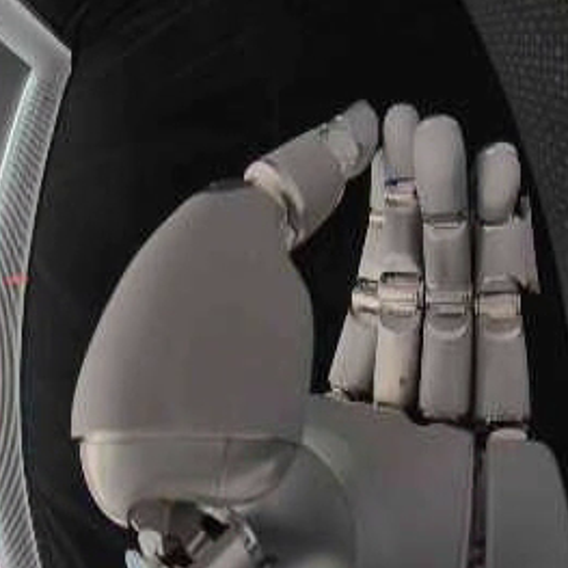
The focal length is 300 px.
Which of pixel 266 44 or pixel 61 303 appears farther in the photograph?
pixel 61 303

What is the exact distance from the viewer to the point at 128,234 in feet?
2.866

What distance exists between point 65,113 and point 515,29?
1.773 metres

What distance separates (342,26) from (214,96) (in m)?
0.411

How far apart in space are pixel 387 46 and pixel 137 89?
0.924 metres

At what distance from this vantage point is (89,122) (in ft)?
3.548

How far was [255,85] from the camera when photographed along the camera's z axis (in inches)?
29.71

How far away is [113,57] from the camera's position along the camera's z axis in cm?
109.3

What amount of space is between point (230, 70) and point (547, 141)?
2.811ft

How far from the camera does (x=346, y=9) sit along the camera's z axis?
678 mm

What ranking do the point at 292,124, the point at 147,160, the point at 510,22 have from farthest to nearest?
1. the point at 147,160
2. the point at 292,124
3. the point at 510,22

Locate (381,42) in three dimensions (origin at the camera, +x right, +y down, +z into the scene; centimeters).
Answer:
(24.6, -50.0, 62.8)

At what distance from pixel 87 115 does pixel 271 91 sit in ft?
3.164

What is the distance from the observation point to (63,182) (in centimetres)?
110.2

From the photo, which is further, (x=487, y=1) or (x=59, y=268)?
(x=59, y=268)

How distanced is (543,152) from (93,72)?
1.693 meters

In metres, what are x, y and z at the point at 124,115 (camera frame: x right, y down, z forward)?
(-0.633, -0.495, 0.978)

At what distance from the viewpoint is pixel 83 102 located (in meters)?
1.138

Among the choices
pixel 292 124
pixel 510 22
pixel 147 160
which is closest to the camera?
pixel 510 22

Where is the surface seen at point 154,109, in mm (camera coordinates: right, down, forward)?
(-467, -473, 910)

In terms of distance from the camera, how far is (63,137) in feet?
3.832

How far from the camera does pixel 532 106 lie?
0.602 ft
